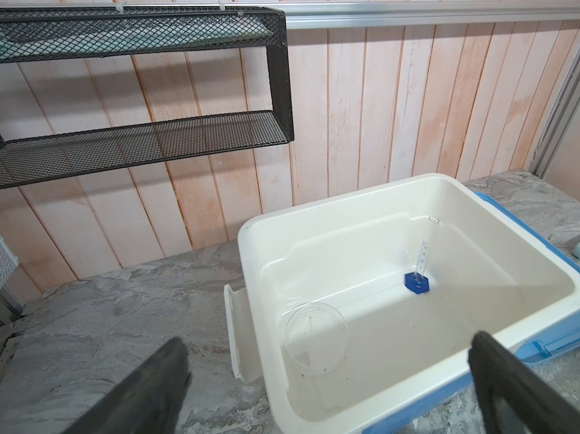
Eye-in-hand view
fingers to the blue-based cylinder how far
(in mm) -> 433 millimeters
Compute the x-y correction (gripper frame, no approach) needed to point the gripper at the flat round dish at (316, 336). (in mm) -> 13 millimeters left, 282 millimeters down
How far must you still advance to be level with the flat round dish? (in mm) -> 220 millimeters
